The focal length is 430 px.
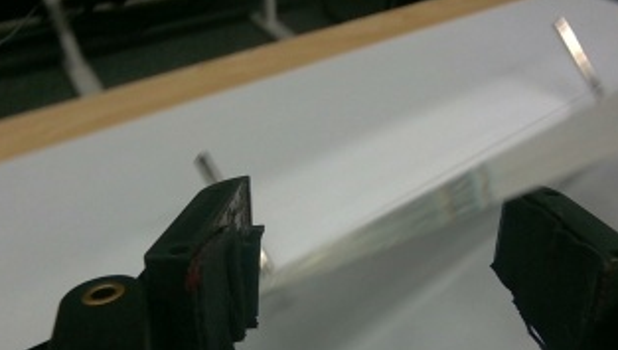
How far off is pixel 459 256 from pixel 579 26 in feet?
1.25

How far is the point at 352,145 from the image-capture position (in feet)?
0.96

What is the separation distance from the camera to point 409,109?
32.7 cm

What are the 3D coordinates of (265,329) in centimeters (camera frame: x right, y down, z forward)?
(-1.9, 6.9, 19.1)

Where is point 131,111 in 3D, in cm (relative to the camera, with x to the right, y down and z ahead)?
(-13.9, -4.9, 34.9)

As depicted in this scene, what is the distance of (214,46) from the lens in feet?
5.95

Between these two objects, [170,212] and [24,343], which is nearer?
[24,343]

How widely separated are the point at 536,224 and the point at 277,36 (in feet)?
6.34

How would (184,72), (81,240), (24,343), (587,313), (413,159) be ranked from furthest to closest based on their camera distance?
(184,72) → (413,159) → (81,240) → (24,343) → (587,313)

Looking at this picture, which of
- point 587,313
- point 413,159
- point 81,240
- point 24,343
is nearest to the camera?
point 587,313

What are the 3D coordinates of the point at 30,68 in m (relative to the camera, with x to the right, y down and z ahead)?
(-0.999, -0.382, 1.626)

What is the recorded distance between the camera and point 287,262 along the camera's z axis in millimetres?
219

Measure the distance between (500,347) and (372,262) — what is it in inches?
2.83

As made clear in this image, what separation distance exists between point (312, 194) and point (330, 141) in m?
0.05

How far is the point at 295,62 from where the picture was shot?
0.42 m

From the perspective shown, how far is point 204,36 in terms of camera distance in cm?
187.9

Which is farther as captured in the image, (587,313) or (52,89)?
(52,89)

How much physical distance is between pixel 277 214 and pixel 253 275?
153mm

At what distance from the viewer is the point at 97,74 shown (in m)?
1.61

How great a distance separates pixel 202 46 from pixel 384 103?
1623mm

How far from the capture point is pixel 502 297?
203 mm

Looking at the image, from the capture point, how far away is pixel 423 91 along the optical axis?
347mm

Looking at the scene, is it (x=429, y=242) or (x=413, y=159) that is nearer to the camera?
(x=429, y=242)
